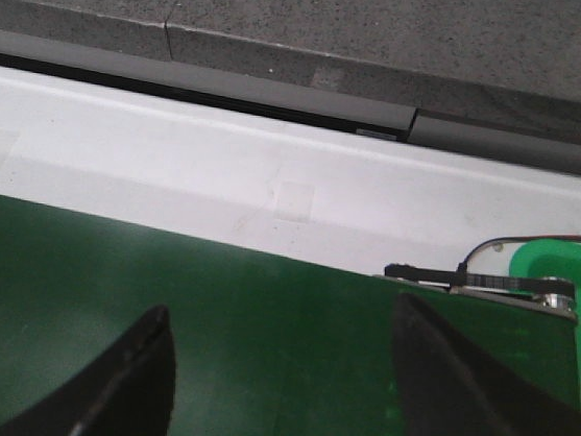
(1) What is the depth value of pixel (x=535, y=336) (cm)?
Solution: 30.2
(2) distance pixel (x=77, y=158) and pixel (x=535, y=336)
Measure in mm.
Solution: 369
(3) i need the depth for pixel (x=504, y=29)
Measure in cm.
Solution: 39.0
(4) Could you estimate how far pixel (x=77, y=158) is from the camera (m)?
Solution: 0.434
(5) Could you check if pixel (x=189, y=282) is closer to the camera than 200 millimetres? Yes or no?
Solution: No
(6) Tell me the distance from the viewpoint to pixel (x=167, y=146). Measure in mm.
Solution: 441
